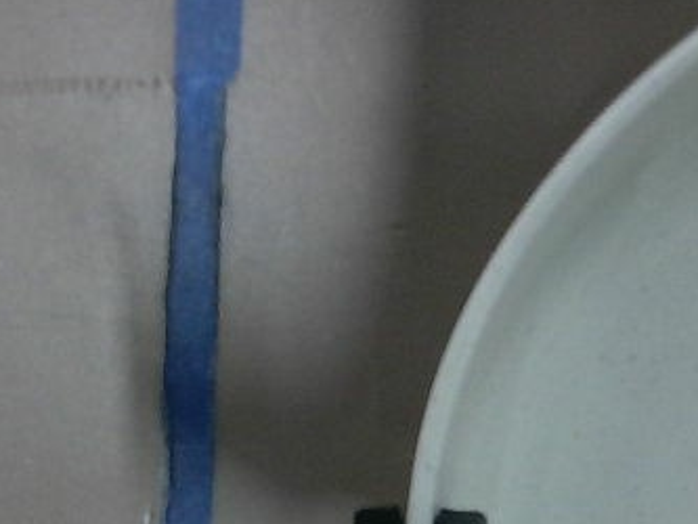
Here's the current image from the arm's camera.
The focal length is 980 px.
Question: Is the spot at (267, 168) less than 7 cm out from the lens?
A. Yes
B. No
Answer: B

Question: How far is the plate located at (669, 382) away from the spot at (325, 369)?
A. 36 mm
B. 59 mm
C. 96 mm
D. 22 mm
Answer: B

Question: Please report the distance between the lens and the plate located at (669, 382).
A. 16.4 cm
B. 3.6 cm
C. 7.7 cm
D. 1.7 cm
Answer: A

